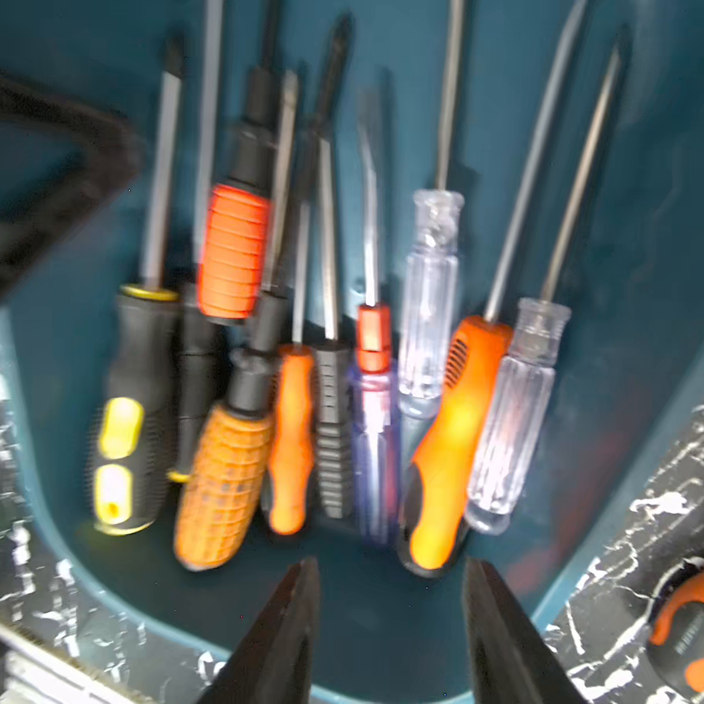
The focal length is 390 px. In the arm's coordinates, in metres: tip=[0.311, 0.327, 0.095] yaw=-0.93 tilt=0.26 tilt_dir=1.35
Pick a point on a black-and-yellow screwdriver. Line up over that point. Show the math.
Black-and-yellow screwdriver: pixel (132, 438)
Where the gripper would land: (421, 461)
Error right in the image: about -0.099 m
Error up in the image: about 0.011 m
Image right, in the arm's axes = (cos(yaw), sin(yaw)) = (cos(-0.93), sin(-0.93)) = (0.598, -0.802)
Image up, in the arm's axes = (-sin(yaw), cos(yaw)) = (0.802, 0.598)
Move = error right * image right + error up * image up = -0.099 * (0.598, -0.802) + 0.011 * (0.802, 0.598) = (-0.050, 0.086) m
Goal = tip + move = (0.311, 0.327) + (-0.050, 0.086) = (0.261, 0.413) m
Length of the move = sqrt((-0.050)^2 + 0.086^2) = 0.099 m
Lined up to begin with (within 0.02 m)? 0.099 >= 0.02, so no
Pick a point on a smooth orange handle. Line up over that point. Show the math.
Smooth orange handle: pixel (477, 350)
Where the gripper would land: (421, 461)
Error right in the image: about 0.018 m
Error up in the image: about 0.041 m
Image right, in the arm's axes = (cos(yaw), sin(yaw)) = (cos(-0.93), sin(-0.93)) = (0.598, -0.802)
Image up, in the arm's axes = (-sin(yaw), cos(yaw)) = (0.802, 0.598)
Move = error right * image right + error up * image up = 0.018 * (0.598, -0.802) + 0.041 * (0.802, 0.598) = (0.044, 0.010) m
Goal = tip + move = (0.311, 0.327) + (0.044, 0.010) = (0.355, 0.337) m
Length of the move = sqrt(0.044^2 + 0.010^2) = 0.045 m
Lined up to begin with (within 0.02 m)? 0.045 >= 0.02, so no
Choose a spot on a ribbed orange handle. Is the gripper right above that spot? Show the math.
Ribbed orange handle: pixel (230, 270)
Where the gripper would land: (421, 461)
Error right in the image: about -0.063 m
Error up in the image: about 0.064 m
Image right, in the arm's axes = (cos(yaw), sin(yaw)) = (cos(-0.93), sin(-0.93)) = (0.598, -0.802)
Image up, in the arm's axes = (-sin(yaw), cos(yaw)) = (0.802, 0.598)
Move = error right * image right + error up * image up = -0.063 * (0.598, -0.802) + 0.064 * (0.802, 0.598) = (0.014, 0.089) m
Goal = tip + move = (0.311, 0.327) + (0.014, 0.089) = (0.325, 0.416) m
Length of the move = sqrt(0.014^2 + 0.089^2) = 0.090 m
Lined up (within 0.02 m)? 0.090 >= 0.02, so no
